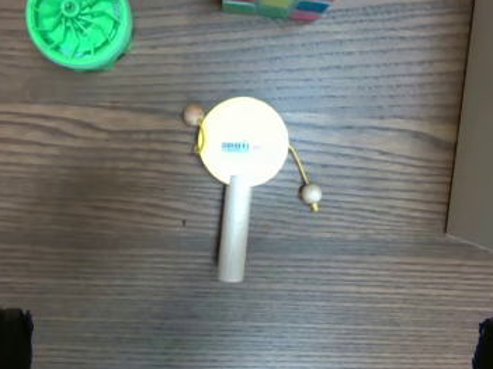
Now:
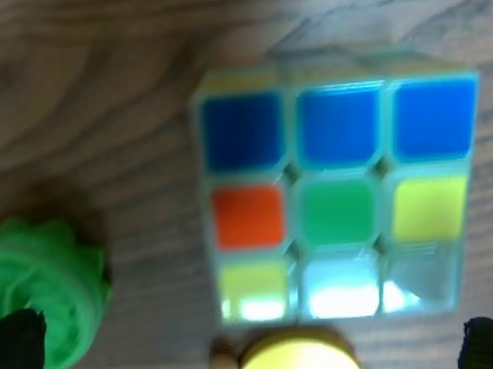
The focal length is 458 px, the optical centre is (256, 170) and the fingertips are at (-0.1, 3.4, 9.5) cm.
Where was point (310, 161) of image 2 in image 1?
out of view
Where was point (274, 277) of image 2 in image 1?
out of view
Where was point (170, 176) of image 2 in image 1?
out of view
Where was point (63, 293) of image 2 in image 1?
[117, 1]
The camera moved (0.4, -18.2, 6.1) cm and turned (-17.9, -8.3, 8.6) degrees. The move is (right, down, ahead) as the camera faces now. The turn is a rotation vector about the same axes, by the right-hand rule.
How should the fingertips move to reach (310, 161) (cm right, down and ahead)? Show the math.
In image 1: out of view, so can't triangulate
Estimated depth ≈ 9.1 cm
Right of the camera = (x − centre x) × depth / focal length = (310 − 256) × 9.1 / 458 = 1.1 cm
Down from the camera = (y − centre y) × depth / focal length = (161 − 170) × 9.1 / 458 = -0.2 cm
From the fingertips = (right, down, depth) − fingertips = (1.1, -0.2, 9.1) − (-0.1, 3.4, 9.5) = (1.2, -3.6, -0.4) cm
Between the fingers? no
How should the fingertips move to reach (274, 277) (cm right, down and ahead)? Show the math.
In image 1: out of view, so can't triangulate
Estimated depth ≈ 10.1 cm
Right of the camera = (x − centre x) × depth / focal length = (274 − 256) × 10.1 / 458 = 0.4 cm
Down from the camera = (y − centre y) × depth / focal length = (277 − 170) × 10.1 / 458 = 2.4 cm
From the fingertips = (right, down, depth) − fingertips = (0.4, 2.4, 10.1) − (-0.1, 3.4, 9.5) = (0.5, -1.0, 0.6) cm
Between the fingers? maybe
